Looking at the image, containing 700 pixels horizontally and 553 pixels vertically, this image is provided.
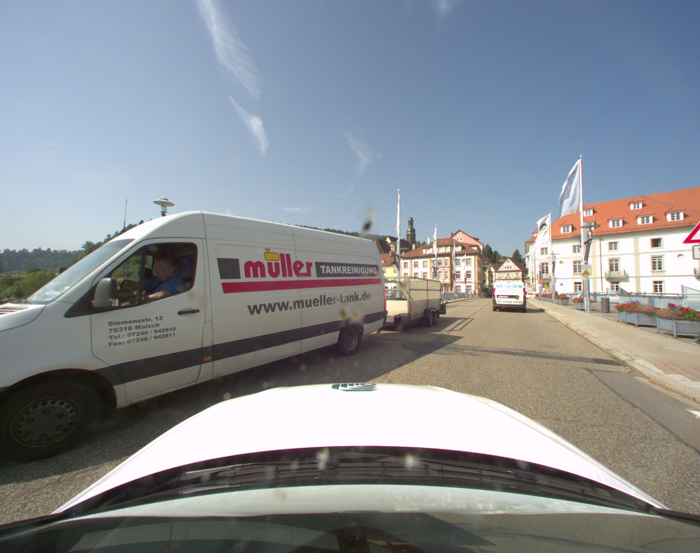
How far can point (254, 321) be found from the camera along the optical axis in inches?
159

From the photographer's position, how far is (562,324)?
10.3 meters

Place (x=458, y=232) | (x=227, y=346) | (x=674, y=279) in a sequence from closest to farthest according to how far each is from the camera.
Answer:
(x=227, y=346) → (x=674, y=279) → (x=458, y=232)

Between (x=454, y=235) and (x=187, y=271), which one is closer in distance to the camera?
(x=187, y=271)

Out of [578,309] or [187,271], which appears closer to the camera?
[187,271]

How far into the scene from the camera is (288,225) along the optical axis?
495 cm

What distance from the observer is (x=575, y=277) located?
4652cm

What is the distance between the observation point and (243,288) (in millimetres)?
3996

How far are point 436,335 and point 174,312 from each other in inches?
269

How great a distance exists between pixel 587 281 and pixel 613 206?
14784 mm

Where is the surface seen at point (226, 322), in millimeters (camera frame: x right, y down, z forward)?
(-1694, 623, 3759)

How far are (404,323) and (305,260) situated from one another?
521cm

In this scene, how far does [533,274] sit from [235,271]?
5433cm

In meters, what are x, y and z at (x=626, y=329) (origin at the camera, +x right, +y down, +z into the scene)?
(8.40, 1.59, 8.32)

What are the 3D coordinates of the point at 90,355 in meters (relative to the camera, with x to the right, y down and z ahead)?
(-2.52, 0.76, 2.65)

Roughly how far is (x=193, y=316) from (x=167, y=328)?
0.30 m

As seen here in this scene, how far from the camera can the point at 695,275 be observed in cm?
3818

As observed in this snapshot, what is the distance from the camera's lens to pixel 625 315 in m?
9.91

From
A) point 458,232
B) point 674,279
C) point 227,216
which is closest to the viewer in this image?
point 227,216

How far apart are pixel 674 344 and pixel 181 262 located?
10203 mm

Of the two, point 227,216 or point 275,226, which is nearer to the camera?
point 227,216

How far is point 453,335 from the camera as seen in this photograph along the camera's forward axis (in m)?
8.02

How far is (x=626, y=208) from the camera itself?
46313 millimetres
